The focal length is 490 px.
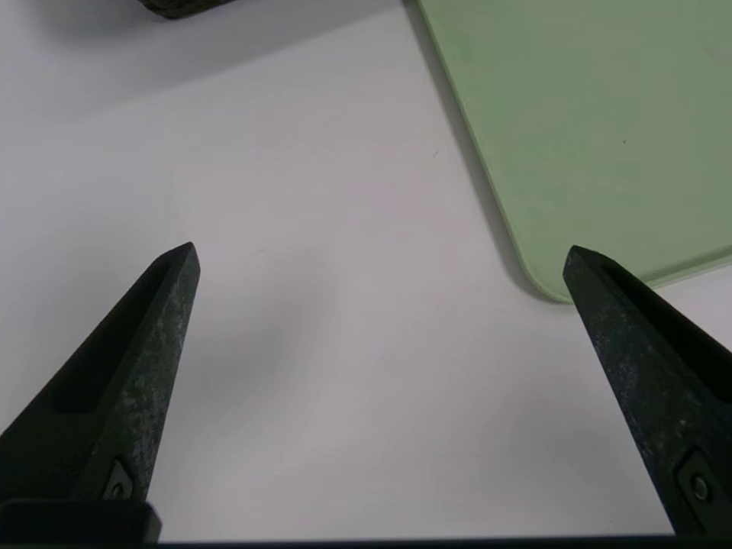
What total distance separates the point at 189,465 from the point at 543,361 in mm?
216

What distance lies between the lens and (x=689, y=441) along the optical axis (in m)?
0.08

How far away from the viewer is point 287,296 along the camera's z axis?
30.2 cm

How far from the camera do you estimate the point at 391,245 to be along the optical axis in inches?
11.96

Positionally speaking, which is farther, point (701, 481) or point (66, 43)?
point (66, 43)

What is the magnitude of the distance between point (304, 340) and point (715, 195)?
25.7cm

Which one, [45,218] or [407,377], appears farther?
[45,218]

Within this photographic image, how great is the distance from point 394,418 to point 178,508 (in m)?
0.14

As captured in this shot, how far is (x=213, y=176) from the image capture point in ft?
1.05

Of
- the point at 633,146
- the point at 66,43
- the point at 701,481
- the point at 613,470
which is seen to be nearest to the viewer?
the point at 701,481

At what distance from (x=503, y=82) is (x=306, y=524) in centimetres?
29.4

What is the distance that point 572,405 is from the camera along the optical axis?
28.0 centimetres

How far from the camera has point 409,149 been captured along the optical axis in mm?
315

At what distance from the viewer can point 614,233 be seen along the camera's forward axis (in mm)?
294

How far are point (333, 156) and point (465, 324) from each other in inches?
5.27

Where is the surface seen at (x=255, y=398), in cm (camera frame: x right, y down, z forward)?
(-6.6, 7.4, 29.1)

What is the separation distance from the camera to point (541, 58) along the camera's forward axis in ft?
1.04

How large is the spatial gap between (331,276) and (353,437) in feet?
0.31

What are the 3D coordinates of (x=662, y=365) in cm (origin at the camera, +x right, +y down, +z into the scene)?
(5.3, 1.6, 8.9)

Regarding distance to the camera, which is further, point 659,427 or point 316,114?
point 316,114

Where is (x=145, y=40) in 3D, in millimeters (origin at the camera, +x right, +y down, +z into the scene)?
(-157, -166, 342)

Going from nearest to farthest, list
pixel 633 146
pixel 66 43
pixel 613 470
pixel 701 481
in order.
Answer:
pixel 701 481 → pixel 613 470 → pixel 633 146 → pixel 66 43

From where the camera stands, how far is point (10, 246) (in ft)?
1.05
